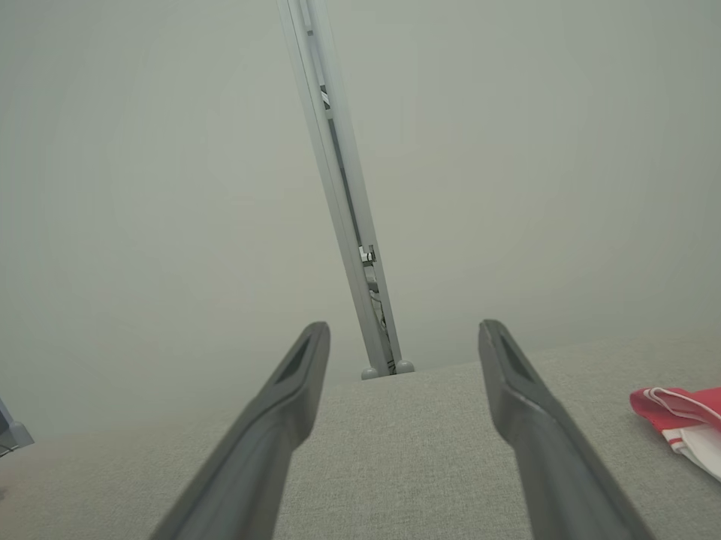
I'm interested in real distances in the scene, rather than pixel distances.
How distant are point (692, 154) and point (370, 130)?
1.811ft

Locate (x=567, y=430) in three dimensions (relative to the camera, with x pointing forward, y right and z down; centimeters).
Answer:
(6.6, 3.9, 3.0)

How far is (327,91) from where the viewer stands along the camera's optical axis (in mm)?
620

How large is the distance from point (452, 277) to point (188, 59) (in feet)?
1.930

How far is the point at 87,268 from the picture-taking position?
0.759 m

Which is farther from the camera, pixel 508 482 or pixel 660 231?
pixel 660 231

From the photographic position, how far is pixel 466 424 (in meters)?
0.351

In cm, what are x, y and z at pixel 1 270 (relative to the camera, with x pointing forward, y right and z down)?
(78.1, -71.6, 0.1)

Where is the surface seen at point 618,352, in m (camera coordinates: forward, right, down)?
(0.420, 0.314, 0.101)

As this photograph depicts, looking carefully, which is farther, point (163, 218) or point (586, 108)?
point (163, 218)

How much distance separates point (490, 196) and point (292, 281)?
397mm

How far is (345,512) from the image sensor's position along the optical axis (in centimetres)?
28.7

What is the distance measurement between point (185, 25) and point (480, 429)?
28.87 inches

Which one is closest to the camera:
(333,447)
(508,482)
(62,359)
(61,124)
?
(508,482)

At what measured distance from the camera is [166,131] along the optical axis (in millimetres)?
672

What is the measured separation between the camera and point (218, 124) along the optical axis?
0.659 m

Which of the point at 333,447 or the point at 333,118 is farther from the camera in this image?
the point at 333,118

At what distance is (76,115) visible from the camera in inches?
26.79

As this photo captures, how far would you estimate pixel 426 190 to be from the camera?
2.124 feet

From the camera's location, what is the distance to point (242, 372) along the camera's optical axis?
783 millimetres

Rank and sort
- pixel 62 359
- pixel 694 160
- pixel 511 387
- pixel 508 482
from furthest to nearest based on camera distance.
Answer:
pixel 62 359
pixel 694 160
pixel 508 482
pixel 511 387

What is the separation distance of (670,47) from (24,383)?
1408 mm

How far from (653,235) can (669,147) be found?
0.503 feet
